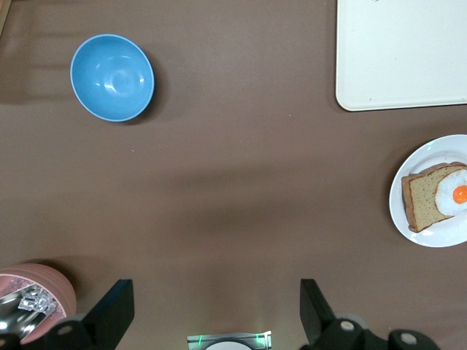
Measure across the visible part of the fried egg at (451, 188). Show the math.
Real size: about 8.3 cm
Opposite edges: (451, 173), (451, 215)
Size in pixels = 215 - 173 = 42 px
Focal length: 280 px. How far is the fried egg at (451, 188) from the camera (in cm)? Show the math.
Depth = focal length * real size / size in pixels = 280 * 8.3 / 42 = 55.3 cm
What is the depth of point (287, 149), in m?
0.536
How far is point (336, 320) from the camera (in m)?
0.109
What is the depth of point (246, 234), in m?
0.580
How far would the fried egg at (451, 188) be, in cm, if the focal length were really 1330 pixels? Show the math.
Depth = focal length * real size / size in pixels = 1330 * 8.3 / 42 = 262.8 cm
